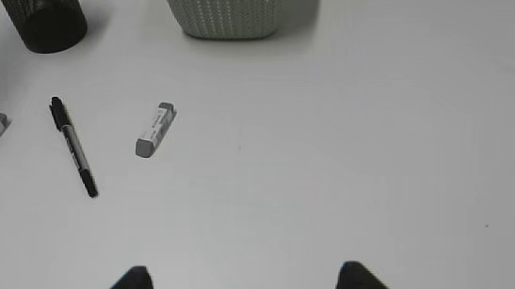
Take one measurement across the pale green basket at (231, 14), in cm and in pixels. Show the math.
True size ≈ 11.8 cm
Edge pixels: (175, 17), (282, 17)
Size in pixels = 282 - 175 = 107 px
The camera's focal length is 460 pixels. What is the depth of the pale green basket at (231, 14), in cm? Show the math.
Depth = focal length × true size / size in pixels = 460 × 11.8 / 107 = 50.7 cm
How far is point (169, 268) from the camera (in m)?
0.369
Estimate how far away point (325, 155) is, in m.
0.425
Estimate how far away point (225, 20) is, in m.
0.497
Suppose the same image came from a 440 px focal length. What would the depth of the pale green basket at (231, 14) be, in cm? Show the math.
Depth = focal length × true size / size in pixels = 440 × 11.8 / 107 = 48.5 cm
